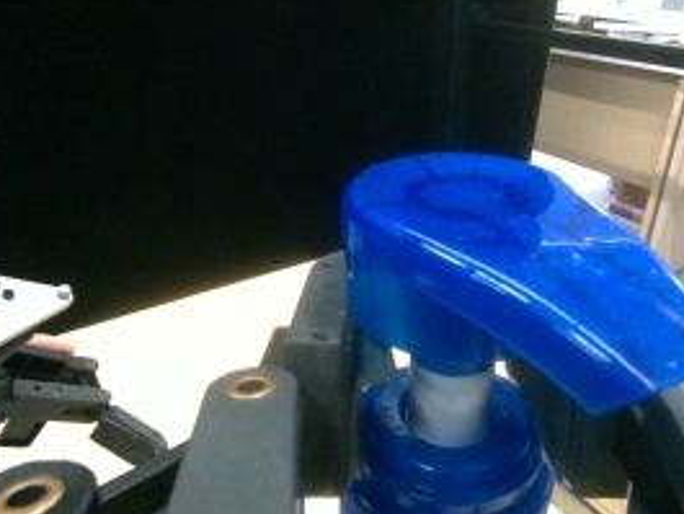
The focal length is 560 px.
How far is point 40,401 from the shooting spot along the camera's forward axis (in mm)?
297

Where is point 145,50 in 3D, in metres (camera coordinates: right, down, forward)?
(-0.383, -0.407, 1.134)

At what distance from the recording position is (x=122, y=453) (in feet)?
1.069

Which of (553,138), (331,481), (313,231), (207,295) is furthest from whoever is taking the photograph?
(553,138)

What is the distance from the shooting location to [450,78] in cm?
146.5

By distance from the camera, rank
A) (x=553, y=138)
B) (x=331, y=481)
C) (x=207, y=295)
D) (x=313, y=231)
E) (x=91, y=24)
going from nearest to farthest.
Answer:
(x=331, y=481), (x=207, y=295), (x=91, y=24), (x=313, y=231), (x=553, y=138)

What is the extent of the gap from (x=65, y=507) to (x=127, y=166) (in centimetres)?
124.3

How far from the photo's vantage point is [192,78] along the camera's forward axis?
47.40 inches

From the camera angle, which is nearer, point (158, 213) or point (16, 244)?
point (16, 244)

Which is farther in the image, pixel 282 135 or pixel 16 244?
pixel 282 135

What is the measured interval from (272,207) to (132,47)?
0.488 metres

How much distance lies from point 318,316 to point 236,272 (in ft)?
4.662

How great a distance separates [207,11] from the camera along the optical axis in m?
1.168

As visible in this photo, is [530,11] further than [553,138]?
No

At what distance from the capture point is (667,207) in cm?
161.0

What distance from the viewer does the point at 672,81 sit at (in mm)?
1488

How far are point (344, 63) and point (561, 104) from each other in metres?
0.862

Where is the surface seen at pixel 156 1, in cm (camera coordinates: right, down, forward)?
(-35.6, -49.3, 110.8)

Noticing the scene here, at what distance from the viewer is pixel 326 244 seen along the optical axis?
5.243 ft

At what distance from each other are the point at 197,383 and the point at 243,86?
95.4 cm

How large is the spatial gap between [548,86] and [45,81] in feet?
4.905

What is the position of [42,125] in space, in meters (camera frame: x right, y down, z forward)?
(-0.557, -0.247, 1.095)

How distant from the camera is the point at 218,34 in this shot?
1196 millimetres
